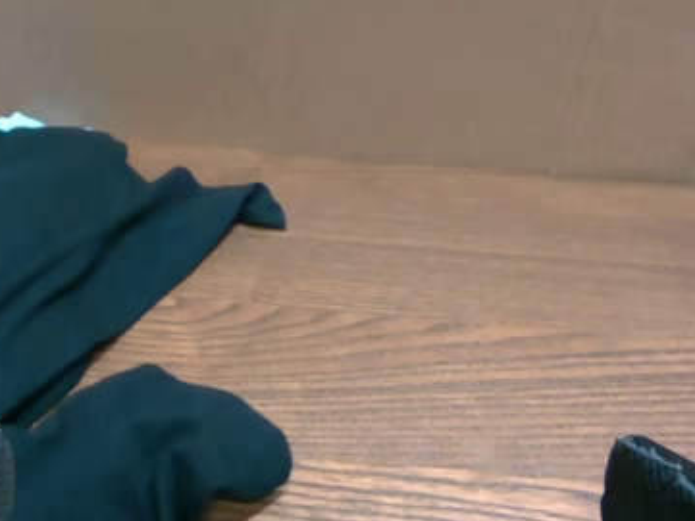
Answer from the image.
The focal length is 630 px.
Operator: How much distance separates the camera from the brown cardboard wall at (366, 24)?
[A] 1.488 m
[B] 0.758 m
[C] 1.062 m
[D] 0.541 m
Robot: D
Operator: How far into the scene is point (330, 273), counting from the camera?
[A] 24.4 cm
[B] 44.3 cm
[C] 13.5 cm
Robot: B
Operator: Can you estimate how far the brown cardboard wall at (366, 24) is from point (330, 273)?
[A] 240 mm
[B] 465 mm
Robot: A
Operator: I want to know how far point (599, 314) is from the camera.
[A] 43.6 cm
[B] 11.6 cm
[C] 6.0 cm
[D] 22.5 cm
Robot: A
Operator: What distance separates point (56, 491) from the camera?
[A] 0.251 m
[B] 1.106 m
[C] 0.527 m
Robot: A
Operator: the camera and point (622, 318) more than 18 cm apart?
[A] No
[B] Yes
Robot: B
